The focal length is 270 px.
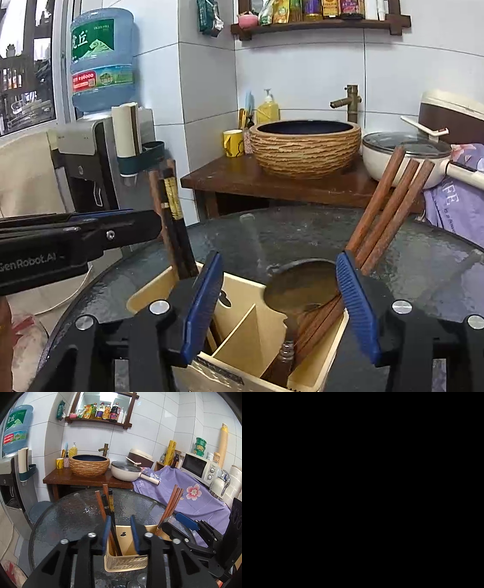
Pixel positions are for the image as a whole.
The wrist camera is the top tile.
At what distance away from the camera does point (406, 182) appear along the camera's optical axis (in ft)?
0.416

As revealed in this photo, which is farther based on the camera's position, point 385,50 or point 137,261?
point 385,50

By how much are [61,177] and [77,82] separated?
16.15 inches

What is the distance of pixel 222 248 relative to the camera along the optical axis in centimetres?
52.0

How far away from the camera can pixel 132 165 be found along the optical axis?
2.744 feet

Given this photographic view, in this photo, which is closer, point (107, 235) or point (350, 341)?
point (107, 235)

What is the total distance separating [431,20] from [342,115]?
596 millimetres

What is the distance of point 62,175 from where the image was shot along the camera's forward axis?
95.4cm

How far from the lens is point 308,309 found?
5.78 inches

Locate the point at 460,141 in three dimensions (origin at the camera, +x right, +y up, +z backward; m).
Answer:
(0.700, 0.175, -0.643)

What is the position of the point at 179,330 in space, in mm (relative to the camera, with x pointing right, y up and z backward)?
(-21, -42, -74)

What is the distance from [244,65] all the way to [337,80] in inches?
17.13

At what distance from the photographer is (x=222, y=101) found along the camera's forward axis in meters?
1.125

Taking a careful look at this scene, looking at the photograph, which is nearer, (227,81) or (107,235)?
(107,235)

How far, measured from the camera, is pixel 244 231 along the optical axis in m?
0.573

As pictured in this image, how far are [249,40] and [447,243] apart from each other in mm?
1131

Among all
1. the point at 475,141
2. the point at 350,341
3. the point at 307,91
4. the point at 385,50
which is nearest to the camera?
the point at 350,341

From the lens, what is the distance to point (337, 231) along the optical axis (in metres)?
0.527

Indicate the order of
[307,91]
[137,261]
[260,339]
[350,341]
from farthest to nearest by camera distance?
[307,91] > [137,261] > [350,341] > [260,339]

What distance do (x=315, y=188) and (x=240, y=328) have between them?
1.986ft

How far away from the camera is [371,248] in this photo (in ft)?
0.441

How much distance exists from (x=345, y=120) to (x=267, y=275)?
856mm

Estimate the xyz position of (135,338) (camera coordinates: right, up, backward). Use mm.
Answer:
(-33, -42, -67)
